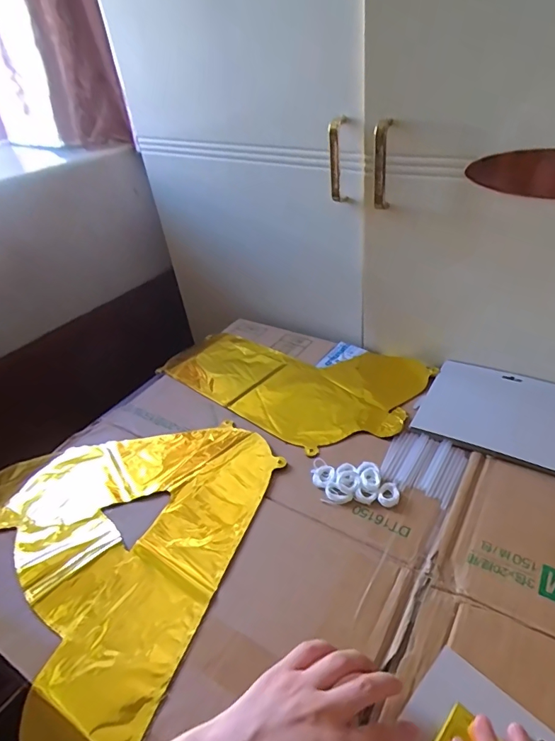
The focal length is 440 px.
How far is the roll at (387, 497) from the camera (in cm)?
48.5
